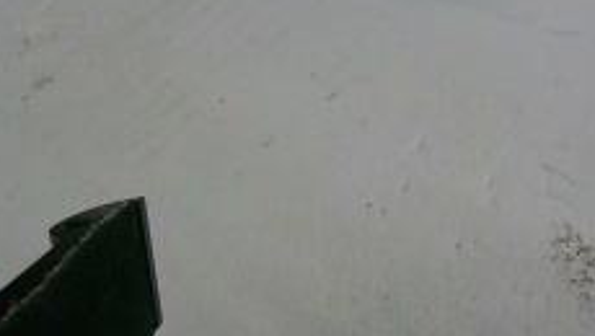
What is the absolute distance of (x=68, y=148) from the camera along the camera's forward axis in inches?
8.89

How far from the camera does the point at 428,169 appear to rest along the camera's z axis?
188 mm

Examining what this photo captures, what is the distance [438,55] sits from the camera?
0.223 metres

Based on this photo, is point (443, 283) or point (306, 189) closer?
point (443, 283)

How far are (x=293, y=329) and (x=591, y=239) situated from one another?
0.093 m

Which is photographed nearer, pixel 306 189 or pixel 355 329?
pixel 355 329

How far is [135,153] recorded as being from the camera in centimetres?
21.8

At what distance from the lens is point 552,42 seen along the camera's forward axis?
0.708 feet

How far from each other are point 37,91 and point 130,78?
40 mm

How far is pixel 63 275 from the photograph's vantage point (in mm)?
73

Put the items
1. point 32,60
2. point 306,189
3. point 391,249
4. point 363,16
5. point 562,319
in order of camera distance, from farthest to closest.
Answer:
point 32,60
point 363,16
point 306,189
point 391,249
point 562,319

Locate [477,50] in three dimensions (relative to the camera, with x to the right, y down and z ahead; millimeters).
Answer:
(72, -47, 220)

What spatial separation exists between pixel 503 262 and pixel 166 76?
0.510 ft

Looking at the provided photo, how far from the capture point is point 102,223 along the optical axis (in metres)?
0.083

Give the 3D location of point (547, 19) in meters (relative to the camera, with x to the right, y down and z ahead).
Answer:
(0.103, -0.062, 0.225)

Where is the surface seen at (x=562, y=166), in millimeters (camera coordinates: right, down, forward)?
(88, -1, 179)

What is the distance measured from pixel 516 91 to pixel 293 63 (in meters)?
0.089

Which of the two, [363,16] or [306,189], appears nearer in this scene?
[306,189]

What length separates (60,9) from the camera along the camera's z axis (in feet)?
0.949

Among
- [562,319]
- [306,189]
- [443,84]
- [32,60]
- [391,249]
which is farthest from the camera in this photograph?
[32,60]

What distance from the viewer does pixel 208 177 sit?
0.204 metres

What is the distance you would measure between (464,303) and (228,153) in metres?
0.100

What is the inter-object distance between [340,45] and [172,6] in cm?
8.8
